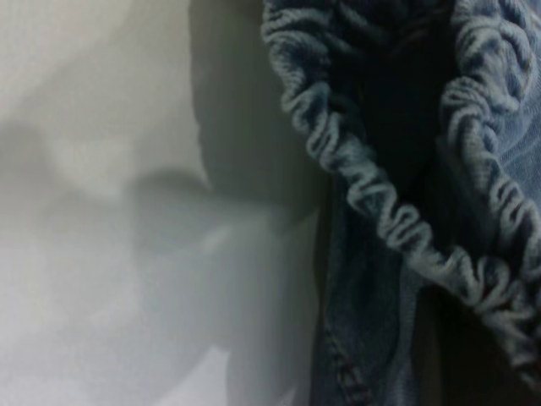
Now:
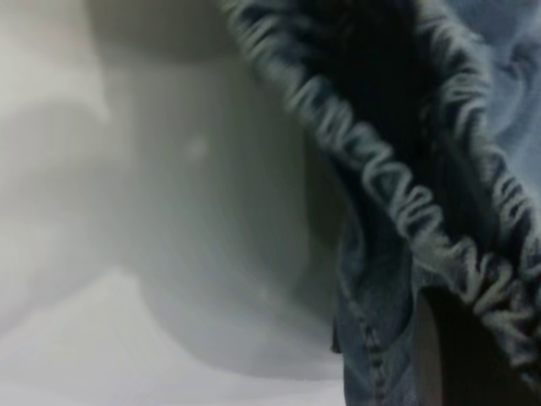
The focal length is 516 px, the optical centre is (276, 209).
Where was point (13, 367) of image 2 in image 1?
out of view
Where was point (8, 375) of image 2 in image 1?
out of view
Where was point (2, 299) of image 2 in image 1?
out of view
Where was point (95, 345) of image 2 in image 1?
out of view
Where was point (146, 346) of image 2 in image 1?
out of view
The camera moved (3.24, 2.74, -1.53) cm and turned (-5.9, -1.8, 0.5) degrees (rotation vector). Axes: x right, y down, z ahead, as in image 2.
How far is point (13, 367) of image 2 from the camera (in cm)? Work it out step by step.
Match in image 1: out of view, so can't triangulate
Depth ≈ 15.7 cm
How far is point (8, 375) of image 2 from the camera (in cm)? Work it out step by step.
Match in image 1: out of view, so can't triangulate
Depth ≈ 15.6 cm
